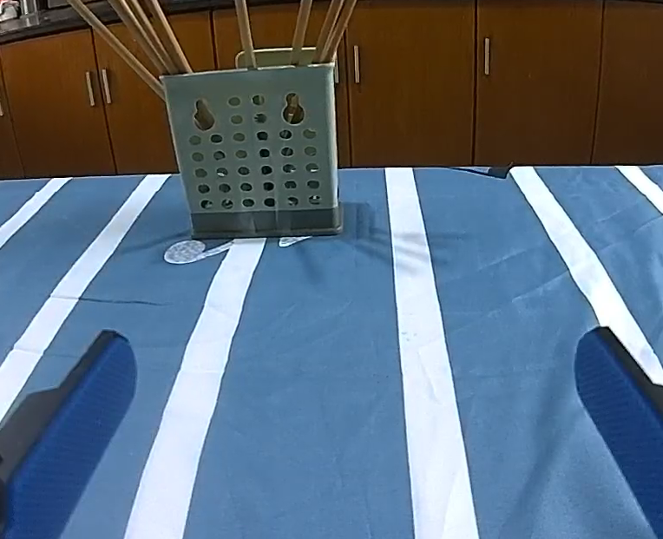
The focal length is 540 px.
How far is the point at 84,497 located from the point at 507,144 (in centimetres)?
157.4

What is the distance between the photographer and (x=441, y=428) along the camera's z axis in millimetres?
265

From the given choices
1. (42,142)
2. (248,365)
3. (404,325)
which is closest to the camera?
(248,365)

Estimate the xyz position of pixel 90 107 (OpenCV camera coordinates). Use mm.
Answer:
(-763, -483, 1495)

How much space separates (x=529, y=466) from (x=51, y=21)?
68.93 inches

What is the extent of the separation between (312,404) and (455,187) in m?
0.297

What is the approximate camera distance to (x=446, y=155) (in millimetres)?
1591

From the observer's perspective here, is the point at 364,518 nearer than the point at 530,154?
Yes

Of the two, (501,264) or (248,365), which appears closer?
(248,365)

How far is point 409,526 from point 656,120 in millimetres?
1762

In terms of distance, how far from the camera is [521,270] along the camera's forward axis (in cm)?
37.8

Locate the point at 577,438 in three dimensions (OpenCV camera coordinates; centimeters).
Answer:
(12.3, 9.1, 24.4)

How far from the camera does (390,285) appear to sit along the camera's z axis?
378mm

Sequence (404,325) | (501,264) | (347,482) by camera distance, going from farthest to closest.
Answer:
(501,264), (404,325), (347,482)

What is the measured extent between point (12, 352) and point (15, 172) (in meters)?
1.616

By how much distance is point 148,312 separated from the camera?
0.362 m

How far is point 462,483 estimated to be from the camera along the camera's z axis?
0.234 metres

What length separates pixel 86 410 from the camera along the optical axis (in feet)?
0.315

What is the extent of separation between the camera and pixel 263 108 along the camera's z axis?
0.381 metres

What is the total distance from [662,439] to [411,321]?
0.265 metres

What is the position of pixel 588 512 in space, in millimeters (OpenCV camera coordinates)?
(114, 116, 207)

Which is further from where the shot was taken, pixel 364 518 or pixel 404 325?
pixel 404 325

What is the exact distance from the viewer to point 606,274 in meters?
0.361
